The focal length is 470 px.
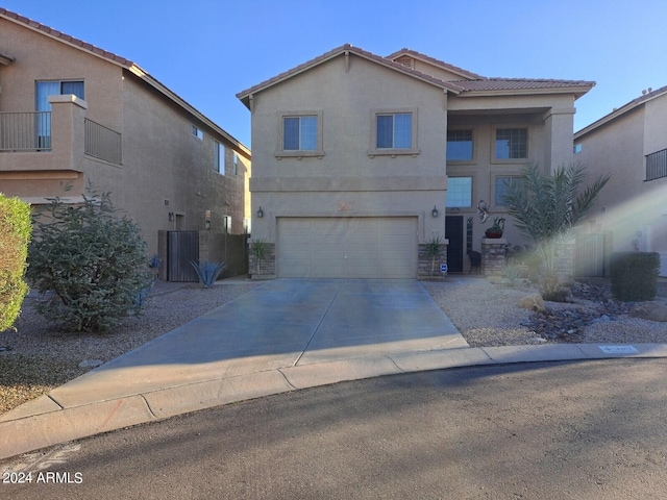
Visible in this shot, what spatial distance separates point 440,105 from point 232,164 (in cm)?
1366

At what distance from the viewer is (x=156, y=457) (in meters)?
3.85

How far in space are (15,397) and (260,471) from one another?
3.07m

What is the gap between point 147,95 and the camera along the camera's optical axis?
53.0 feet

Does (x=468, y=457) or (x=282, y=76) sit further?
(x=282, y=76)

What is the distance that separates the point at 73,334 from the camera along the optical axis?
302 inches

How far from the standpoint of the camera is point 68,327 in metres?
7.64

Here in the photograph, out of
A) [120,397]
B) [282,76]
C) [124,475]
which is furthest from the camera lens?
[282,76]

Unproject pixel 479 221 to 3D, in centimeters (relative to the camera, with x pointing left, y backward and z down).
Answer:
(-579, -1869, -113)

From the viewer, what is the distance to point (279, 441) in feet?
13.6

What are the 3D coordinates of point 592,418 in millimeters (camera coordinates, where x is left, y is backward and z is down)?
(-2527, -4609, 1642)

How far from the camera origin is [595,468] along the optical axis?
3.65 m

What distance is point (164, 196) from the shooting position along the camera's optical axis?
17531 mm

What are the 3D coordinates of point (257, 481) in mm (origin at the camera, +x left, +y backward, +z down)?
(557, -3484, 1710)

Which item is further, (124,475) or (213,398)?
(213,398)

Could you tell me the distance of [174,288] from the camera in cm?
1448

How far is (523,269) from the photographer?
1566 cm

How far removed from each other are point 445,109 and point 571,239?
594 centimetres

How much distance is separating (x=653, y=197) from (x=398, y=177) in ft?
33.8

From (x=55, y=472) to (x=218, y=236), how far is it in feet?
43.9

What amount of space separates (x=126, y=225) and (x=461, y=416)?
617 centimetres

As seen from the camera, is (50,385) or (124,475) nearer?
(124,475)

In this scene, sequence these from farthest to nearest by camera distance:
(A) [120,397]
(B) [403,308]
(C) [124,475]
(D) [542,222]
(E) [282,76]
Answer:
(E) [282,76] → (D) [542,222] → (B) [403,308] → (A) [120,397] → (C) [124,475]
